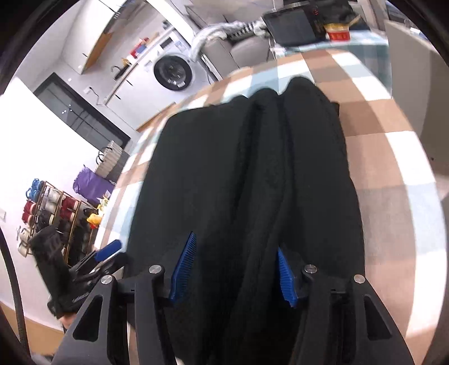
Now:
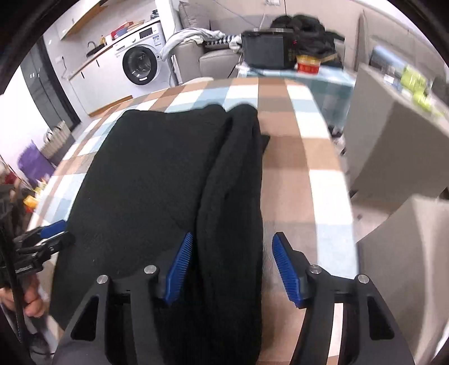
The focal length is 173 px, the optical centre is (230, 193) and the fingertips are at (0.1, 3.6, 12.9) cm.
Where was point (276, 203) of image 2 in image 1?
[365, 170]
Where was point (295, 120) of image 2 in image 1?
[354, 85]
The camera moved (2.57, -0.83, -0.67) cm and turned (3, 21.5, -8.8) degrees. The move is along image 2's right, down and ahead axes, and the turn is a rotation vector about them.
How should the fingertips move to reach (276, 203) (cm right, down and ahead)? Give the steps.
Same point in image 1: (365, 170)
Lens distortion: too large to triangulate
Depth ≈ 15.9 cm
Right of the camera ≈ 4.4 cm
Down from the camera ≈ 1.0 cm
From the fingertips = (right, down, depth) - fingertips = (4.4, 1.0, 15.9) - (0.1, 3.6, 12.9) = (4.3, -2.6, 3.0) cm
Between the fingers? no
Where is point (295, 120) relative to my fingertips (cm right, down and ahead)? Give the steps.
Same point in image 1: (354, 85)
Lens distortion: too large to triangulate
Depth ≈ 23.2 cm
Right of the camera ≈ 10.0 cm
Down from the camera ≈ -11.0 cm
From the fingertips = (right, down, depth) - fingertips = (10.0, -11.0, 23.2) - (0.1, 3.6, 12.9) = (9.9, -14.6, 10.3) cm
Between the fingers? no
